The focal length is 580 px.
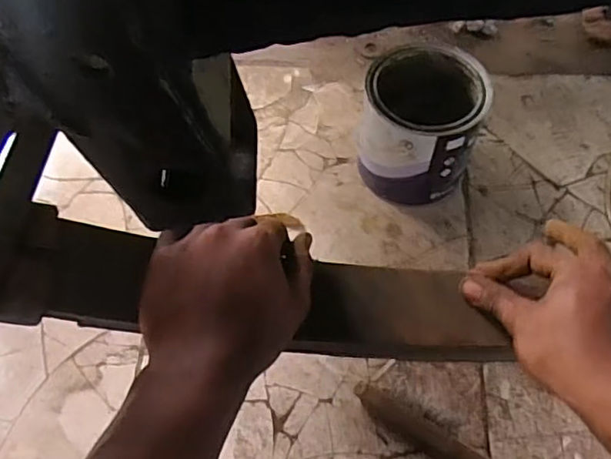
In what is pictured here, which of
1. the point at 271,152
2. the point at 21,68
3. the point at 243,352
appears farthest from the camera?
the point at 271,152

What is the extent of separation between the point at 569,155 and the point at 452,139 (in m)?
0.24

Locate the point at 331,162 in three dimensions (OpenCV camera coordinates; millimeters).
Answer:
(37, -95, 821)

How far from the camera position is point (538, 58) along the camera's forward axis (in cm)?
89.9

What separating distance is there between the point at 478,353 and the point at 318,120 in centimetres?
50.9

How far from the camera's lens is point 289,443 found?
635 mm

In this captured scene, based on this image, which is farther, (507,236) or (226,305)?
(507,236)

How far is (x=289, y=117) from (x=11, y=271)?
592mm

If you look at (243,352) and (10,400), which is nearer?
(243,352)

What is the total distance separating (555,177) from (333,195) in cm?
30.6

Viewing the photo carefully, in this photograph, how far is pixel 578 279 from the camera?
374mm

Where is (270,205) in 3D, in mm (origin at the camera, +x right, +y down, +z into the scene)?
(-48, -33, 783)

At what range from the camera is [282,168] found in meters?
0.81

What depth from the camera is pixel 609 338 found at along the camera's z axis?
1.127ft

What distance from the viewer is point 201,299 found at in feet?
1.10

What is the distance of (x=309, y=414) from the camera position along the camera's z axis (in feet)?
2.13

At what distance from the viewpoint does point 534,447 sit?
0.62 m

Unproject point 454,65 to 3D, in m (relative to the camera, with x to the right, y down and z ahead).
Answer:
(0.185, -0.204, 0.717)

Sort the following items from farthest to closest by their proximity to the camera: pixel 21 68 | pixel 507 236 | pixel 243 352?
pixel 507 236 → pixel 243 352 → pixel 21 68

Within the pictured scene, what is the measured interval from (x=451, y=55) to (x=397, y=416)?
1.426 ft

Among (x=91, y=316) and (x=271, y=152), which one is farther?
(x=271, y=152)

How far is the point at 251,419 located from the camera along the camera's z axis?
0.65m

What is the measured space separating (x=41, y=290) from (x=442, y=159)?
0.49m
